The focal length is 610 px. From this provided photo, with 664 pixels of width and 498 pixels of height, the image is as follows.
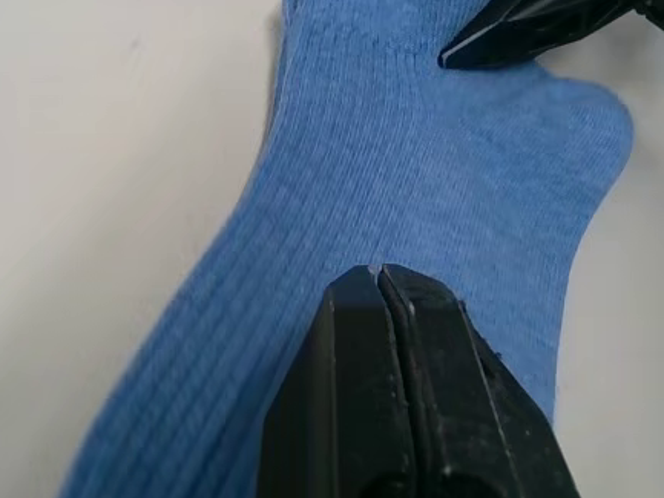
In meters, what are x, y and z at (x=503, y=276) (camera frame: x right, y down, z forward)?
(0.040, 0.006, 0.141)

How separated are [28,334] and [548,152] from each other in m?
0.136

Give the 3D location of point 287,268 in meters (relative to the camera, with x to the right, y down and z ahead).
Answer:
(-0.009, 0.004, 0.119)

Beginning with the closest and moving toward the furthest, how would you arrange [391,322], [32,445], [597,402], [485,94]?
[391,322], [32,445], [597,402], [485,94]

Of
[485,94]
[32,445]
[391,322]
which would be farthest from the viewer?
[485,94]

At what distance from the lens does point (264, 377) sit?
0.331ft

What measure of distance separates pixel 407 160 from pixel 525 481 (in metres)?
0.102

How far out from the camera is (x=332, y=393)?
0.210 ft

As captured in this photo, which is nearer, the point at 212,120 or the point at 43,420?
the point at 43,420

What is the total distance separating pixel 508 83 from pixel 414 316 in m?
0.125

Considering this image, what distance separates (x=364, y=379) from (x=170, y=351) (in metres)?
0.051

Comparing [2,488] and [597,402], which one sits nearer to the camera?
[2,488]

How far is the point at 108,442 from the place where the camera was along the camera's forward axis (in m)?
0.095

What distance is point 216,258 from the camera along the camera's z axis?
4.72 inches

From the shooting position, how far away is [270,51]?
0.167m

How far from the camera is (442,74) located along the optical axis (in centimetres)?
16.9

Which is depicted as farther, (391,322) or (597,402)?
(597,402)

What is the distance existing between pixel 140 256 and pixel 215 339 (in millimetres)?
28

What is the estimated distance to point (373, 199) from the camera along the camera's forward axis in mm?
139

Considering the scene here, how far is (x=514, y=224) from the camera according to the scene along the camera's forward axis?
0.496 feet

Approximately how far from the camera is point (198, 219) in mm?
128

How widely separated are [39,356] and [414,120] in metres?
0.105

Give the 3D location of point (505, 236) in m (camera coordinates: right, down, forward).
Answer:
(0.042, -0.003, 0.148)
